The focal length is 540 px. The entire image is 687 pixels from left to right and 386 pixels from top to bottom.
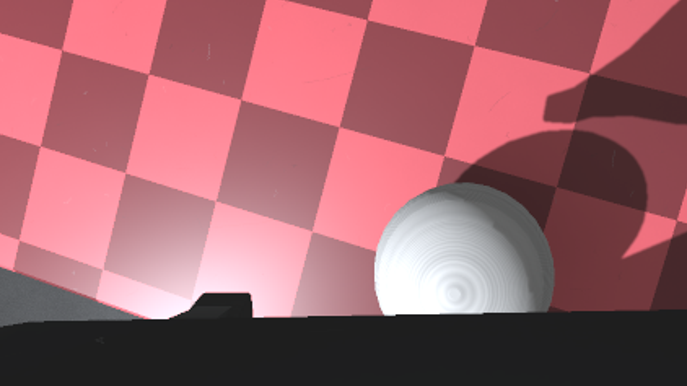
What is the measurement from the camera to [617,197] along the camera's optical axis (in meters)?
0.181

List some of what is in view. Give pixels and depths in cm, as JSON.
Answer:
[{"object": "ball", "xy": [463, 254], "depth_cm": 14.5}]

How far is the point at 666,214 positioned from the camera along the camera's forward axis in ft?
0.581

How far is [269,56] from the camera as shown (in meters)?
0.215

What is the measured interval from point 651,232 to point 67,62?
0.243 m

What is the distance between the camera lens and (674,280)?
0.584 feet

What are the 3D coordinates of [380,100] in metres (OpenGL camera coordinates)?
(0.014, 0.035, -0.204)

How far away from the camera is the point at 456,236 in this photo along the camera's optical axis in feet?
0.482

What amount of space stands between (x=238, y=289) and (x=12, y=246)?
107 millimetres

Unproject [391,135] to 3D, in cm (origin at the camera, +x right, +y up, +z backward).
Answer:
(1.9, 2.2, -20.3)

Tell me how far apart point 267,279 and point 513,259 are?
0.110 m

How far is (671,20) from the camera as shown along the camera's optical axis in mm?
172

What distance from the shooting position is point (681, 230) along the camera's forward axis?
0.577ft

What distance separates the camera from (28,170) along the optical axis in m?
0.251
